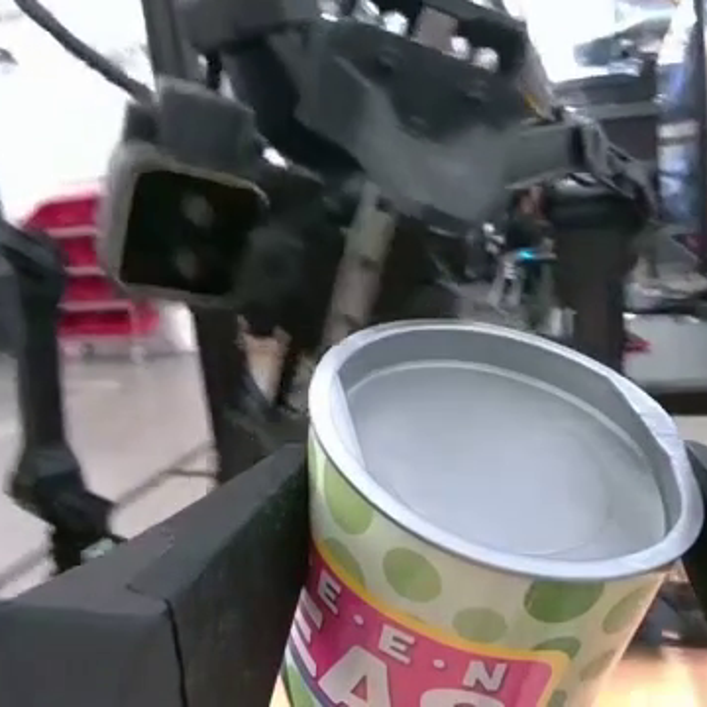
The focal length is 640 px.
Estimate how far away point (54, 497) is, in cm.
68.5
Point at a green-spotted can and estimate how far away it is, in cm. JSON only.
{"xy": [491, 519], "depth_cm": 10.8}
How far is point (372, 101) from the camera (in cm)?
16.9
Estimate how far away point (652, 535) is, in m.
0.101
